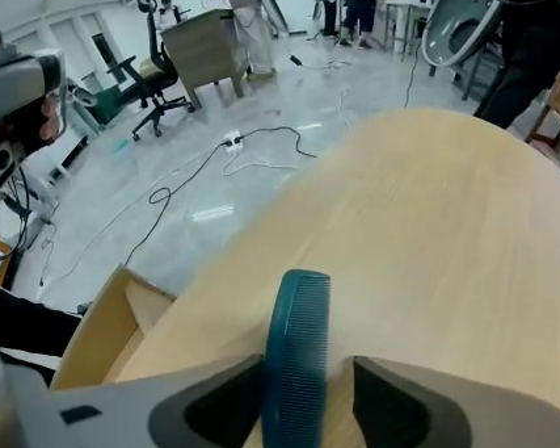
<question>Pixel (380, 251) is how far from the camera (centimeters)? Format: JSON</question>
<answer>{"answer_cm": 12.6}</answer>
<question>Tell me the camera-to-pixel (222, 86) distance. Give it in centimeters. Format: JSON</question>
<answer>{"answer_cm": 201.0}</answer>
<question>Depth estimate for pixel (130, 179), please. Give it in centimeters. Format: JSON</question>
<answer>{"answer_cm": 126.0}</answer>
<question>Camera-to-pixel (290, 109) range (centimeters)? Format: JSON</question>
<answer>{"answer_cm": 128.3}</answer>
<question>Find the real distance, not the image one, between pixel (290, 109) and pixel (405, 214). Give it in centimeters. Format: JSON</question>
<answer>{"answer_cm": 137.7}</answer>
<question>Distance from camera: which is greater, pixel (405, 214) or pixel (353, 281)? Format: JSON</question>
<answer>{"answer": "pixel (405, 214)"}</answer>
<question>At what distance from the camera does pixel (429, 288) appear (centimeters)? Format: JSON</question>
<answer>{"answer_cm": 10.2}</answer>
